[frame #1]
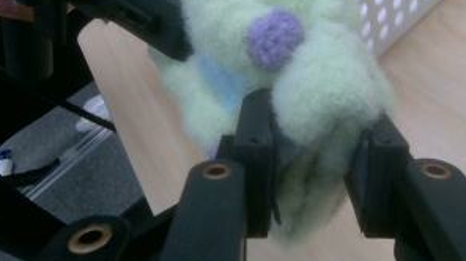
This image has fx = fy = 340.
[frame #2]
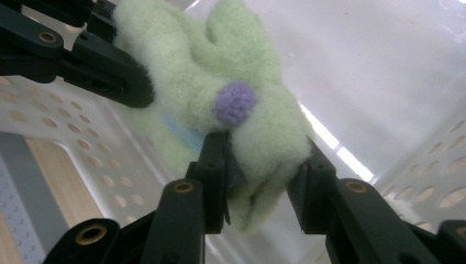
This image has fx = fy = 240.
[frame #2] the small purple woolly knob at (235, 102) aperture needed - 1.6cm.
